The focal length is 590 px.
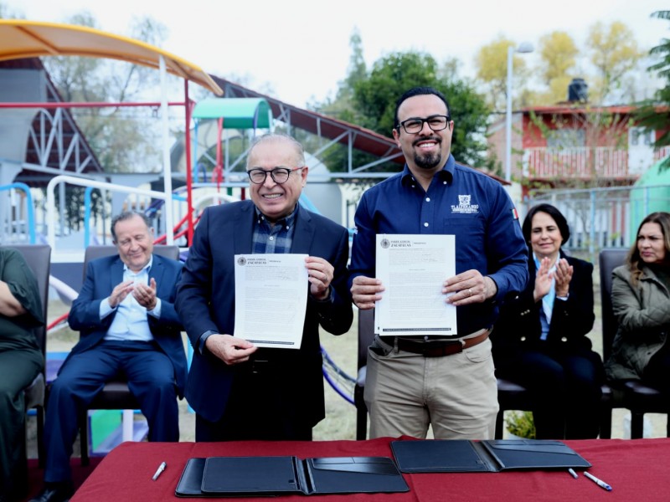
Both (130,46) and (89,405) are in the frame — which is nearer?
(89,405)

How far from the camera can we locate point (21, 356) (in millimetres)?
3377

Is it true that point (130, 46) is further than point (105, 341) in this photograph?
Yes

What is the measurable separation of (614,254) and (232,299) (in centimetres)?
292

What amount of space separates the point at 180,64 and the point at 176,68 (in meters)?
0.20

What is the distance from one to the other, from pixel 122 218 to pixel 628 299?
3.30 m

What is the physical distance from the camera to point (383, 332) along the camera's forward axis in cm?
227

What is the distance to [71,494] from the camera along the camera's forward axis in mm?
3287

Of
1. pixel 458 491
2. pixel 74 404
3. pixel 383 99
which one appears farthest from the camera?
pixel 383 99

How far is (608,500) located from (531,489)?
0.64 feet

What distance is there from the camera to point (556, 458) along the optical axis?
1820 millimetres

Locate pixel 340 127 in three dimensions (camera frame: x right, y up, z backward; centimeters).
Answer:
(16, 352, -1697)

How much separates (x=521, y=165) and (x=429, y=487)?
23.1 metres

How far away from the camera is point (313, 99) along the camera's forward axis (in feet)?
145

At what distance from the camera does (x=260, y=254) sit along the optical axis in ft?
7.12

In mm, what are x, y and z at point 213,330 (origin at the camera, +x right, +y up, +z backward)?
(-464, -303, -2281)

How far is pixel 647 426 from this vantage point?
430 cm

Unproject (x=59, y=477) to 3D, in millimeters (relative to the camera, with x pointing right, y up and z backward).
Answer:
(-1479, -1218, -3199)

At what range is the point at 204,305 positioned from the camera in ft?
7.81

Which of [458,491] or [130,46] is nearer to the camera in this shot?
[458,491]

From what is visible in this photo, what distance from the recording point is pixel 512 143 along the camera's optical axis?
1202 inches

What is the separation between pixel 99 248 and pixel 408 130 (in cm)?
262

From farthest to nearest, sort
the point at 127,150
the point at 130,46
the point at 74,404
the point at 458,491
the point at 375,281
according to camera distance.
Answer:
1. the point at 127,150
2. the point at 130,46
3. the point at 74,404
4. the point at 375,281
5. the point at 458,491
